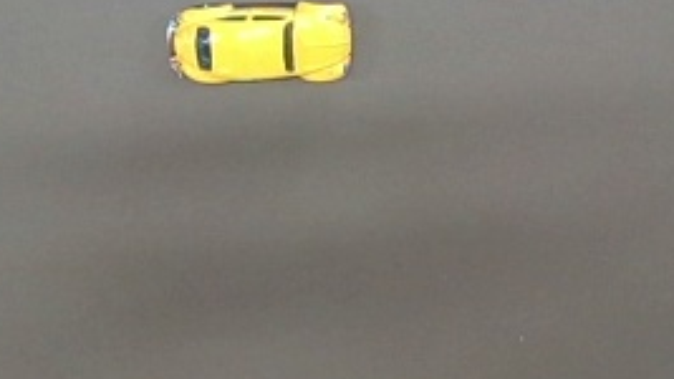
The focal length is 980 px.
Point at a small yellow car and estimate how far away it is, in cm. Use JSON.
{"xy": [220, 41], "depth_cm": 57.1}
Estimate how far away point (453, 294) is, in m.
0.65
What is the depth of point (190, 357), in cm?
65.0
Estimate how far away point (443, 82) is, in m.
0.61
